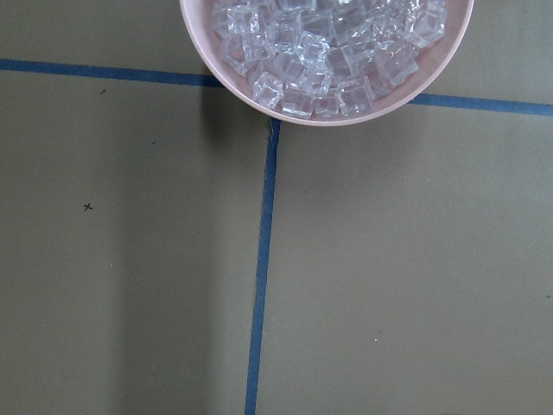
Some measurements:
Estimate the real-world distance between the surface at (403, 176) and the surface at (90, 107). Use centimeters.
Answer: 29.7cm
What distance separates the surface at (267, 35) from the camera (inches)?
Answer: 12.1in
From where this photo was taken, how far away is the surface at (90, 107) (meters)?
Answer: 0.368m
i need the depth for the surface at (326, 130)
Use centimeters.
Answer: 36.9cm
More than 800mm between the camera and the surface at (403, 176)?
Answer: Nope
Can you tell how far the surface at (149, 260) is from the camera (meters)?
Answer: 0.375m
